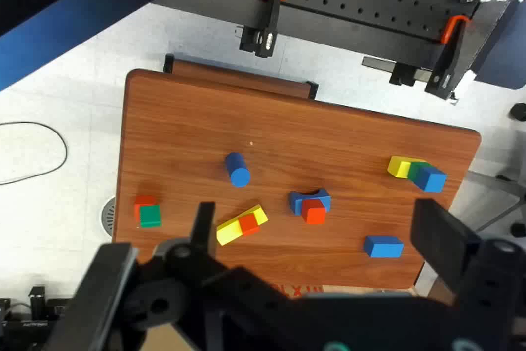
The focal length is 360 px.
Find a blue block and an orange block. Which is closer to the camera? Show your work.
Blue block: pixel (383, 246), depth: about 64.9 cm
Orange block: pixel (312, 209), depth: about 55.2 cm
Depths: 55.2 < 64.9
Closer to the camera: orange block
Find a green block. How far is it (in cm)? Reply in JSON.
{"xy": [149, 210], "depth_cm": 54.0}
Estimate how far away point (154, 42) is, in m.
1.15
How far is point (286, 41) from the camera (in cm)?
122.2
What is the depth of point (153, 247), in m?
0.61
